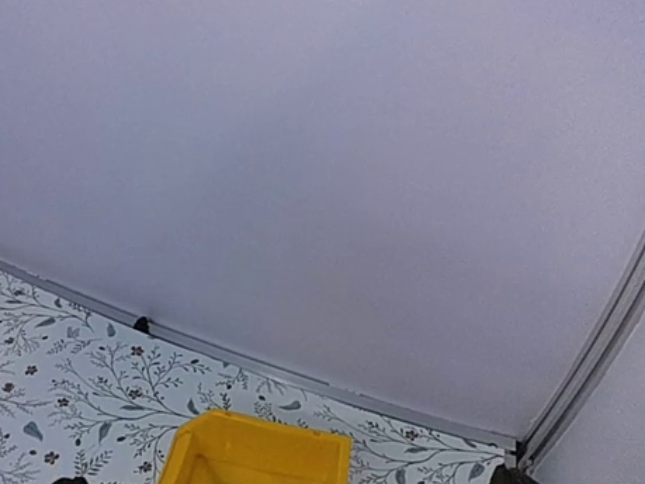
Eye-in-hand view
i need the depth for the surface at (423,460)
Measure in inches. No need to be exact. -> ~20 in.
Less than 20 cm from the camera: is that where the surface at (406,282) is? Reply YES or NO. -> NO.
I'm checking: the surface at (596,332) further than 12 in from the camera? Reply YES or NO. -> YES.
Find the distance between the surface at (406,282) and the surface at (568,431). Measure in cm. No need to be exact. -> ~28 cm.
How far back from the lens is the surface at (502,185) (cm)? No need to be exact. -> ~44 cm.
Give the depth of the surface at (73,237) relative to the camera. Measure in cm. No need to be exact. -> ~63 cm.
